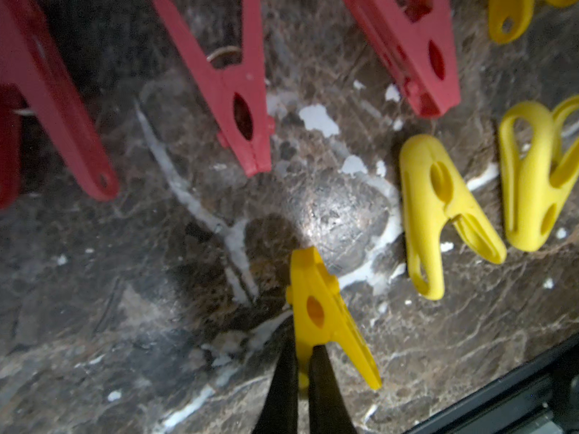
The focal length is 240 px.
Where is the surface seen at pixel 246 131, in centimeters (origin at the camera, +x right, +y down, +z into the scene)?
(-1.2, -2.3, 7.1)

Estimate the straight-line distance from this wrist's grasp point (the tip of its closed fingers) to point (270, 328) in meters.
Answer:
0.013

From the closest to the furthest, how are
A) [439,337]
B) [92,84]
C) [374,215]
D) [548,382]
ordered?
[92,84]
[374,215]
[439,337]
[548,382]

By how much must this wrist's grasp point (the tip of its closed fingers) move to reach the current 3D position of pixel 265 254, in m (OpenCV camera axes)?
(-0.013, -0.035, -0.005)

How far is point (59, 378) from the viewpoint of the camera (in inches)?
3.54

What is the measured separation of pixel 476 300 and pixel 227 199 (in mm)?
127

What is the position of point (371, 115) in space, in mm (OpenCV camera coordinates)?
(29, -34, 84)

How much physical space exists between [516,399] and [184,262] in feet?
0.666

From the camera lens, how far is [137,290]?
8.6 cm

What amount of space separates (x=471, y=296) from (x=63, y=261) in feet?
0.545

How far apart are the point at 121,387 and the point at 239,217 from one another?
0.248 ft

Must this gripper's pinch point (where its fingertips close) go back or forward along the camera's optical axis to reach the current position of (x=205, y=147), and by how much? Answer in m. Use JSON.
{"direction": "back", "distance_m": 0.019}

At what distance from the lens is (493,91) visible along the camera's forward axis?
9.0 cm

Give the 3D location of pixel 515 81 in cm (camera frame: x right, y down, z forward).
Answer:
(8.9, -5.0, 9.1)

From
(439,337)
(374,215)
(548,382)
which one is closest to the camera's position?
(374,215)

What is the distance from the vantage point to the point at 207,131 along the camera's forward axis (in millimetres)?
77

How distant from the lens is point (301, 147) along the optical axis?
83 millimetres

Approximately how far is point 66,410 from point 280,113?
12.6 centimetres

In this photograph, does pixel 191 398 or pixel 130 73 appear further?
pixel 191 398

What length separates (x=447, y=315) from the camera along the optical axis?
117 millimetres

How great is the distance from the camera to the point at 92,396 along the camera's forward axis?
9.4cm

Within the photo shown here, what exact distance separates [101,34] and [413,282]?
0.429ft

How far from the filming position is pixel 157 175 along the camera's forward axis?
3.06 inches

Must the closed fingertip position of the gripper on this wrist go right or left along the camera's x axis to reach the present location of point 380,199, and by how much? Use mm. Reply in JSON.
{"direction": "right", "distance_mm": 32}

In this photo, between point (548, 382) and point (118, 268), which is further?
point (548, 382)

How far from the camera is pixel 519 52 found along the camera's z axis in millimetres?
88

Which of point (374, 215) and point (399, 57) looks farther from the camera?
point (374, 215)
